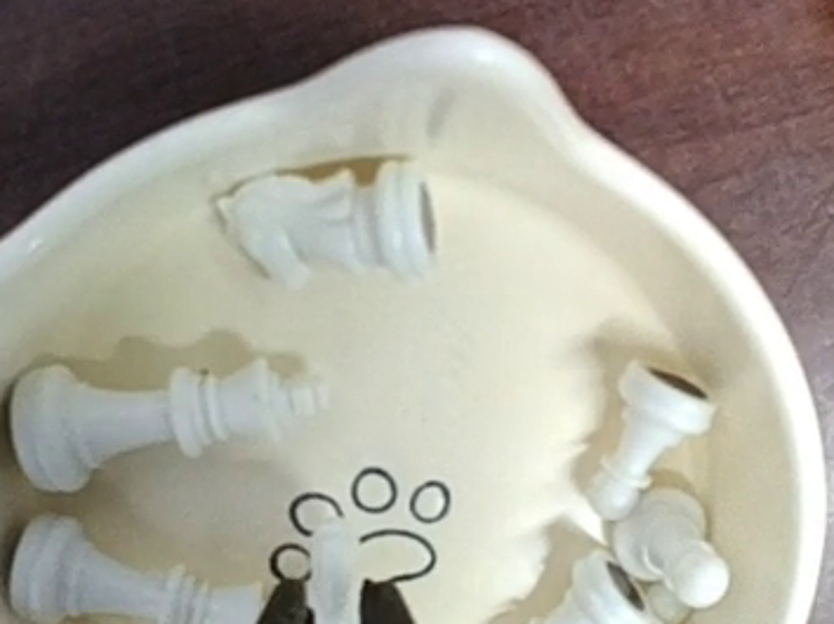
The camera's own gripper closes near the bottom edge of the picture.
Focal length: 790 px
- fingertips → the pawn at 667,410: 2.1 inches.
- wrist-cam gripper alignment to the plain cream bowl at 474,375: 0.8 inches right / 0.6 inches up.
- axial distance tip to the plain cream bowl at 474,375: 1.3 inches.
